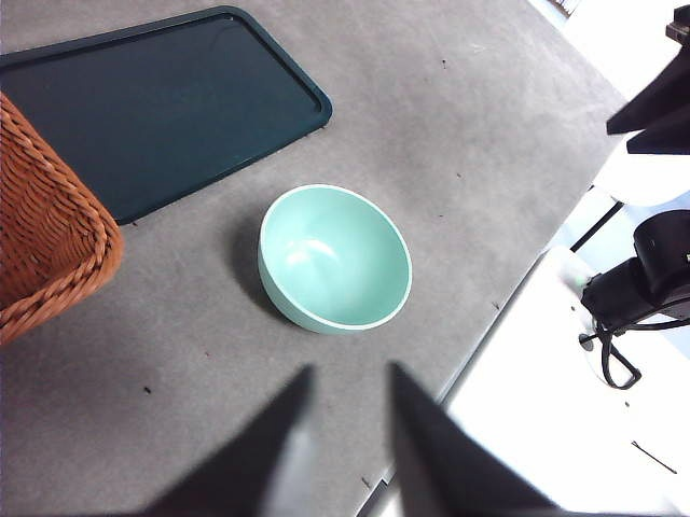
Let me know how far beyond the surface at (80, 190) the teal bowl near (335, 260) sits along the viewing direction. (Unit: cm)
13.2

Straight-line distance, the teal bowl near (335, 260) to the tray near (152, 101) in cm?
20.3

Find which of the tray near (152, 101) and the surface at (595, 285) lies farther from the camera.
surface at (595, 285)

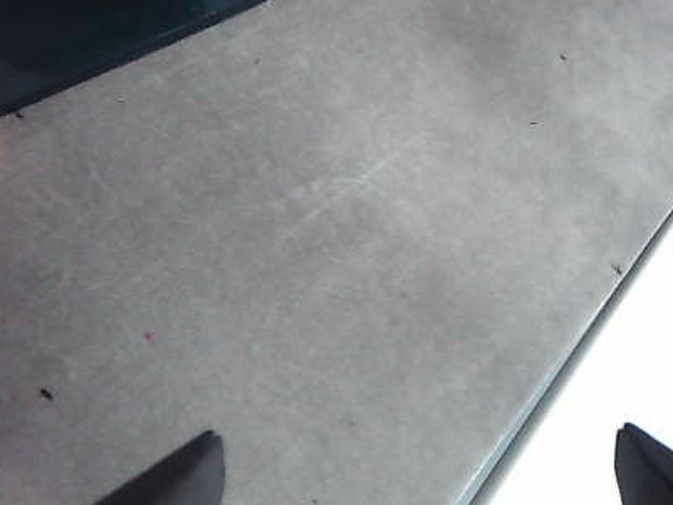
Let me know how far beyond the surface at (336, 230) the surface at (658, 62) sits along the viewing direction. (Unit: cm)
18.4

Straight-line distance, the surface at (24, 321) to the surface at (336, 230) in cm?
14.5

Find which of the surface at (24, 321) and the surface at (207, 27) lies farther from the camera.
surface at (207, 27)

